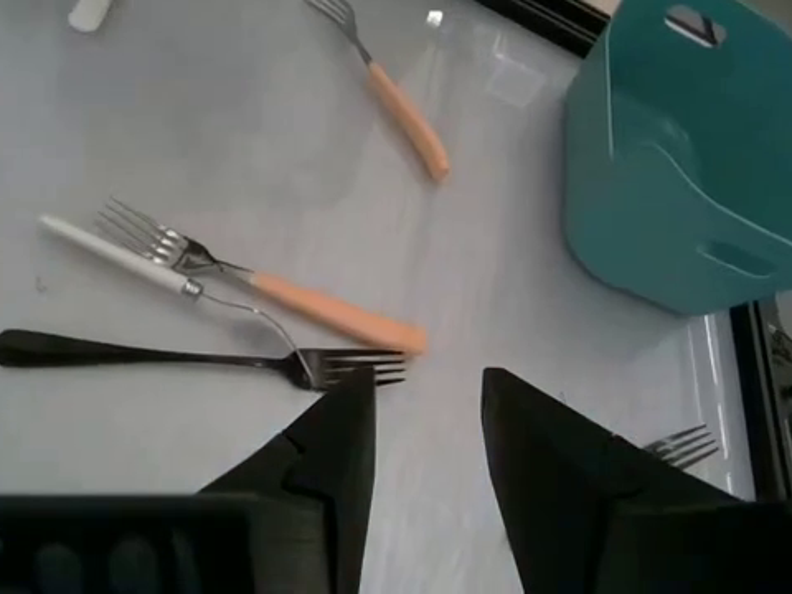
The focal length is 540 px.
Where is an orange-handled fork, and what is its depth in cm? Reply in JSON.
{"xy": [129, 225], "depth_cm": 30.9}
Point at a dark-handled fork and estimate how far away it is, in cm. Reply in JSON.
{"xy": [682, 447], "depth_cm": 38.5}
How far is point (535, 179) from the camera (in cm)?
45.6
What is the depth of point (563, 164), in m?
0.479
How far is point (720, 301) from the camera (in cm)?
41.5
